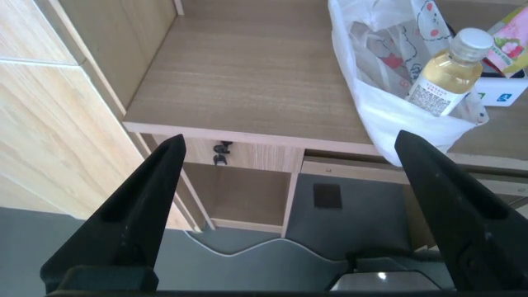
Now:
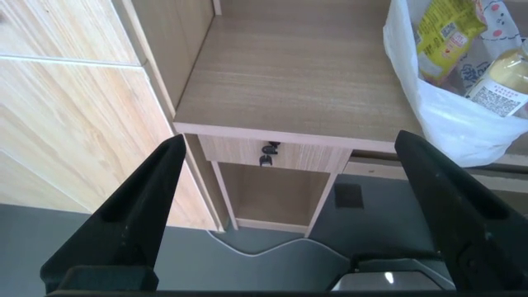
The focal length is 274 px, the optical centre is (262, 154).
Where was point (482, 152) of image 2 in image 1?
hidden
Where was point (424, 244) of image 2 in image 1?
[401, 244]
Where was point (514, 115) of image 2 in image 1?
[449, 115]
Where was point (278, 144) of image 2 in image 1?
[230, 144]
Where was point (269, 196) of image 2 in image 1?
[245, 196]
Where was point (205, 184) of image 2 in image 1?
hidden
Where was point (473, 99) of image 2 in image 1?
[411, 97]
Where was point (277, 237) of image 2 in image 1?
[254, 237]
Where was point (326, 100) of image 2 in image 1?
[277, 99]
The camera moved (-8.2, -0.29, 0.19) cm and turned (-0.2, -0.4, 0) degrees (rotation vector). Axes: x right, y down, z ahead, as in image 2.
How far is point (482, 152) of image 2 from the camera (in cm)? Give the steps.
Match in image 1: hidden, so can't triangulate
Depth by eye ≈ 38.4 cm
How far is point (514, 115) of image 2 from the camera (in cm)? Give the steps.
Match in image 1: (449, 115)
Lens distortion: small
Without the rotation = (449, 115) rotated by (0.2, 0.4, 0) degrees = (452, 114)
Shift in x = 452 - 514 = -62 px
Pixels from centre = 452 - 262 = 190 px
Depth = (focal length × move right - pixels from centre × move ahead) / shift = (274 × (-8.2) - 190 × 0.19) / (-62) = (-2246.8 - 36.1) / (-62) = -2282.9 / (-62) = 36.8 cm
